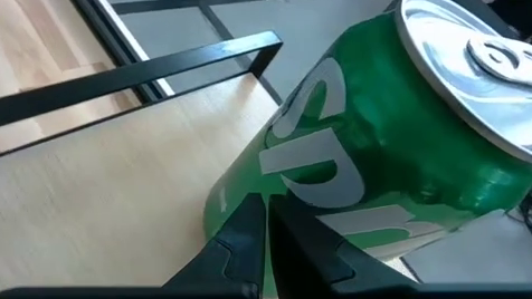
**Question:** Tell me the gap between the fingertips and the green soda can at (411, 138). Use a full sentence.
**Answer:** Distance from the claw tips to the green soda can at (411, 138) is estimated at 1.7 inches.

